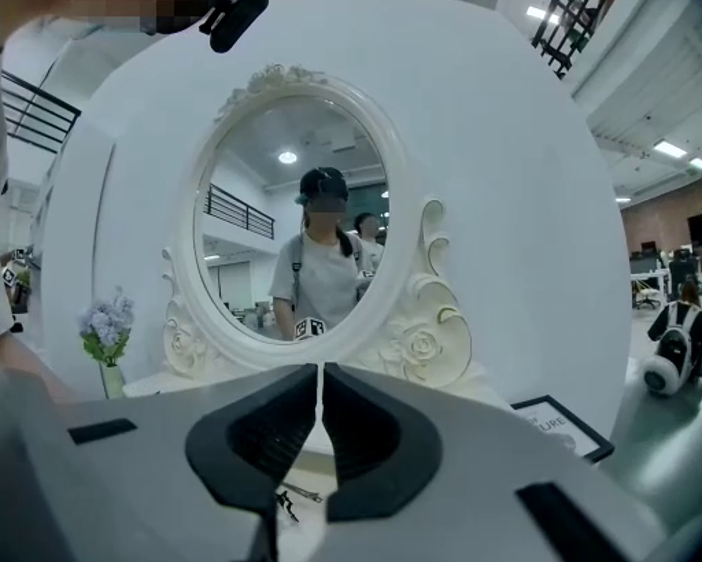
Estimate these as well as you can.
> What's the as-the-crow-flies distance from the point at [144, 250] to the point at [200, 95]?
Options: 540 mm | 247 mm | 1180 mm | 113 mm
540 mm
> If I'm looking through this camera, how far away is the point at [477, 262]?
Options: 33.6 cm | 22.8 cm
33.6 cm
